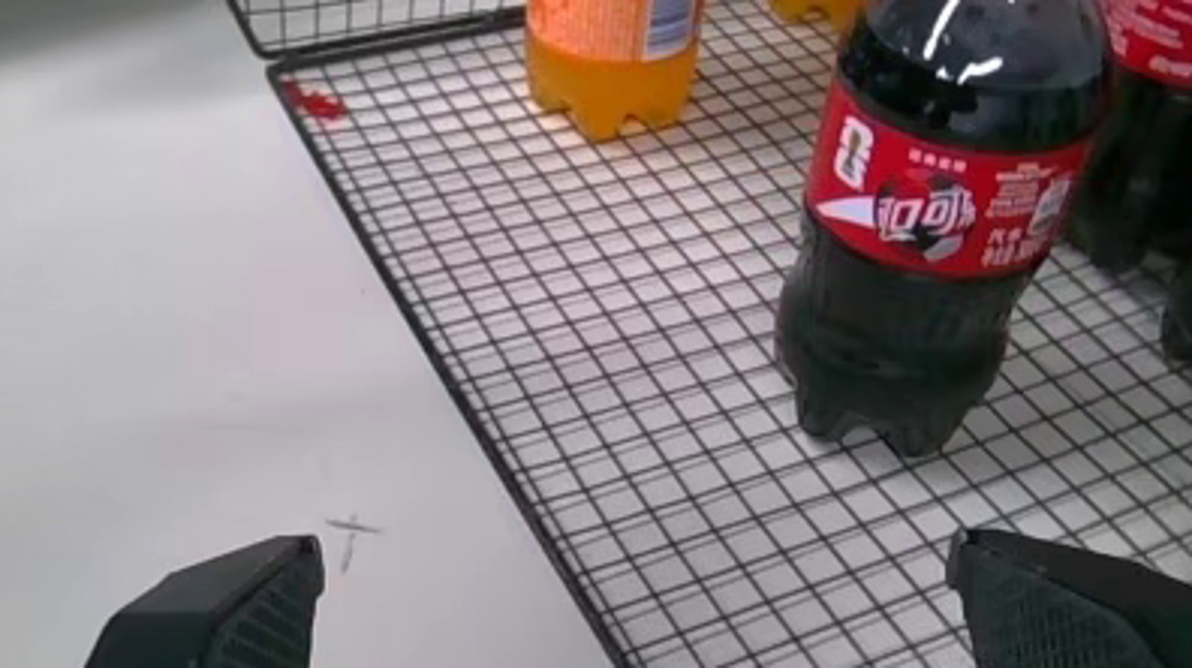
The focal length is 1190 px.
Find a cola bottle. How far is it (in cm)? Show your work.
Pixel: (967, 91)
Opposite edges: (836, 80), (1085, 148)
Size in pixels = sqrt((1085 - 836)**2 + (148 - 80)**2) = 258 px
Real size ~ 5.8 cm
Depth = focal length * real size / size in pixels = 1190 * 5.8 / 258 = 26.8 cm
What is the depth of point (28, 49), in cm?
44.4
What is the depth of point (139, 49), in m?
0.45
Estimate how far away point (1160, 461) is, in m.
0.32
